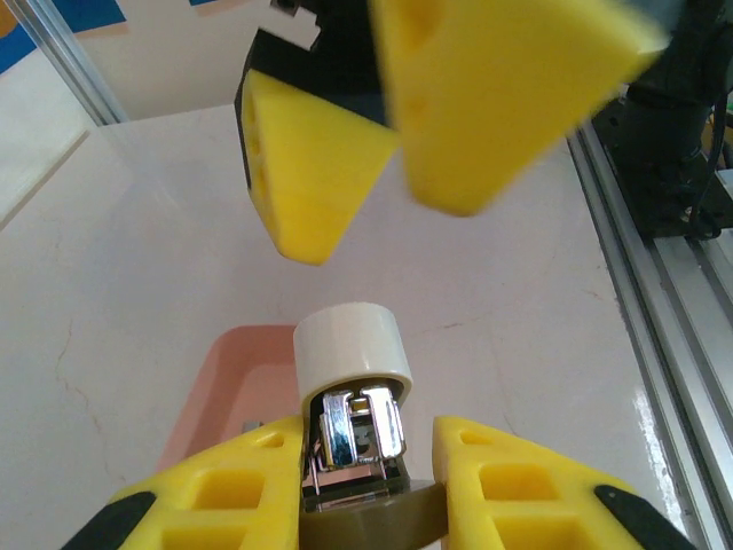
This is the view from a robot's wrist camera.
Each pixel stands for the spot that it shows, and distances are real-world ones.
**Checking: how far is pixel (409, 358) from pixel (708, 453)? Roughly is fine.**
7 inches

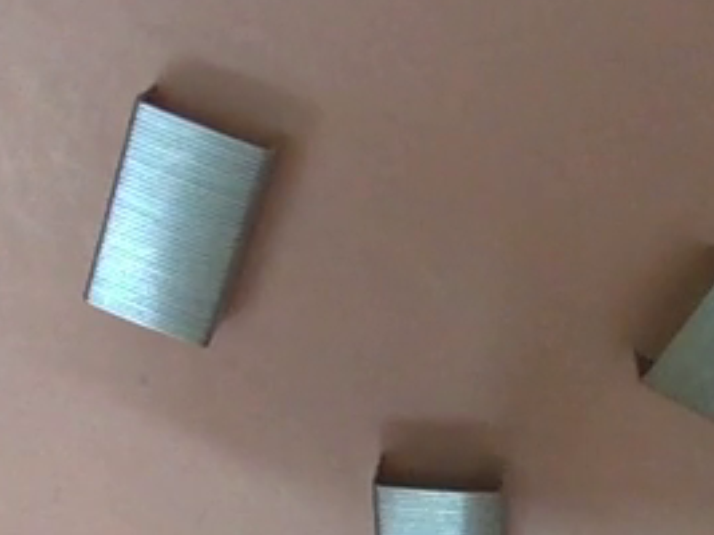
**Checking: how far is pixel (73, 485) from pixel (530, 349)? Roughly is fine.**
2 inches

